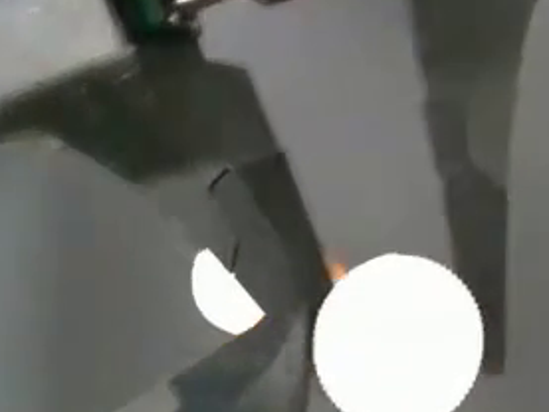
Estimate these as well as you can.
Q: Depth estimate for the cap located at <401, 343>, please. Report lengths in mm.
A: about 98 mm
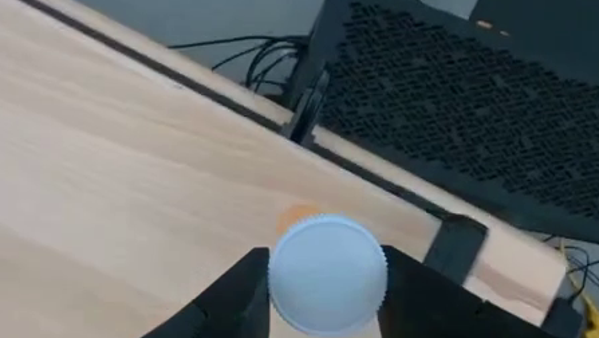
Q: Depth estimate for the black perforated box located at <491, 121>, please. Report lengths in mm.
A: about 676 mm
